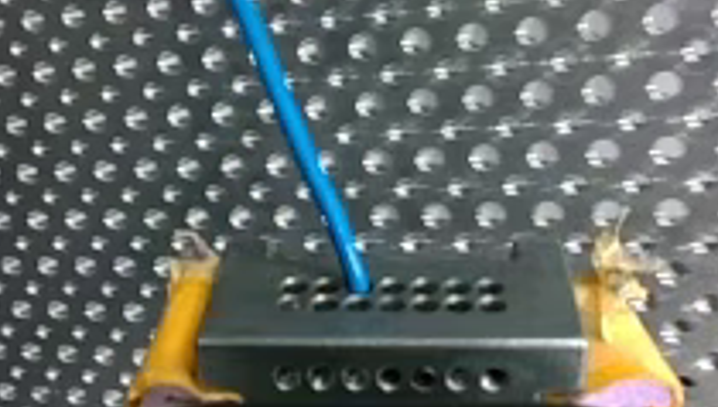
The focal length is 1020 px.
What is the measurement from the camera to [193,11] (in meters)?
0.378

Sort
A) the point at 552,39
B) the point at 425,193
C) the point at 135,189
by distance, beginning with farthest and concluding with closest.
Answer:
the point at 135,189 > the point at 425,193 > the point at 552,39

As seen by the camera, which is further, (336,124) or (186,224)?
(186,224)

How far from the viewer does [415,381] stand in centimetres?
11.1

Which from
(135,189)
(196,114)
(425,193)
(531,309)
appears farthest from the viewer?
(135,189)

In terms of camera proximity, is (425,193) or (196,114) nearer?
(425,193)

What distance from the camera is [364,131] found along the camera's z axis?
361 millimetres

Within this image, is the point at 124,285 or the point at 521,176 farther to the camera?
the point at 124,285

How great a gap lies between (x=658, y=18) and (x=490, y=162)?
71 mm

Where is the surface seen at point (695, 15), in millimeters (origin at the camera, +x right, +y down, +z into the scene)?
(101, -56, 306)

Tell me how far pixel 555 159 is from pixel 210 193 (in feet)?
0.449

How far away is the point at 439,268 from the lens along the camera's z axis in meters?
0.121

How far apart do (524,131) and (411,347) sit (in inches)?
9.33

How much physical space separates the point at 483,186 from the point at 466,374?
9.49 inches

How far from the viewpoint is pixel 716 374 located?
330 millimetres

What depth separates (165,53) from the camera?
1.278ft

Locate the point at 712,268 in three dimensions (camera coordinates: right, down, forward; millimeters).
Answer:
(112, 21, 322)

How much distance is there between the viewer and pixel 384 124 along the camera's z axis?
0.357 meters

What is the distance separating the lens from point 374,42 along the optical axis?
352 millimetres

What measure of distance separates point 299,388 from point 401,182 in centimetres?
25.1

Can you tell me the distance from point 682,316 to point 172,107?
0.201 m

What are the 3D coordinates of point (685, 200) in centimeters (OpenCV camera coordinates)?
(10.3, -0.1, 32.0)

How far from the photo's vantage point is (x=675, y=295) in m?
0.329
